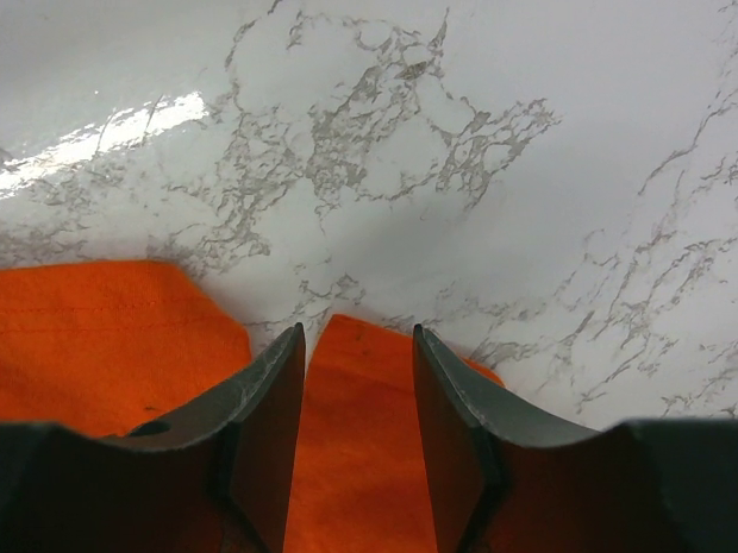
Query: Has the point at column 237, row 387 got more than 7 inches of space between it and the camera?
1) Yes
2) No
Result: 2) No
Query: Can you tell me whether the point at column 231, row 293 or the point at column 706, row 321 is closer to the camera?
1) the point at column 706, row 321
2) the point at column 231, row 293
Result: 2) the point at column 231, row 293
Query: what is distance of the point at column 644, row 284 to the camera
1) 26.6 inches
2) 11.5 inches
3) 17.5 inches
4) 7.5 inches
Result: 4) 7.5 inches
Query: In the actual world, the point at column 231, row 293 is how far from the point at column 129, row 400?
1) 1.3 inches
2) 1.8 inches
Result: 2) 1.8 inches
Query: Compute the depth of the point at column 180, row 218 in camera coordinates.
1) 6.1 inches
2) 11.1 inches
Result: 1) 6.1 inches
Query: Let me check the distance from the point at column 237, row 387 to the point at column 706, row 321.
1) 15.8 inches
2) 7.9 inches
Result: 2) 7.9 inches
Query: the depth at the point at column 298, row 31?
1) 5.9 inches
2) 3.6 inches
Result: 1) 5.9 inches
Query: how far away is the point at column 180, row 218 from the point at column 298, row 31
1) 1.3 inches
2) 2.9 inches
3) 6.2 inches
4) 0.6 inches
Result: 2) 2.9 inches
